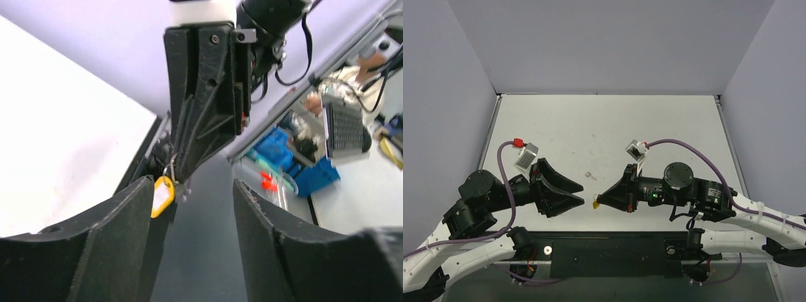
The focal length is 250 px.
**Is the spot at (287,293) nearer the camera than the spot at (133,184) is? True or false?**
True

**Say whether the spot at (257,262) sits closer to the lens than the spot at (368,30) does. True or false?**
True

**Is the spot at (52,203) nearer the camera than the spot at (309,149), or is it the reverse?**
The spot at (52,203)

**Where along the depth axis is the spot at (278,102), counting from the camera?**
About 79.4 cm

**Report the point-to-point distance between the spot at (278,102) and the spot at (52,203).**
About 67.9 cm

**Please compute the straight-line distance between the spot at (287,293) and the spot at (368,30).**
About 76.1 cm

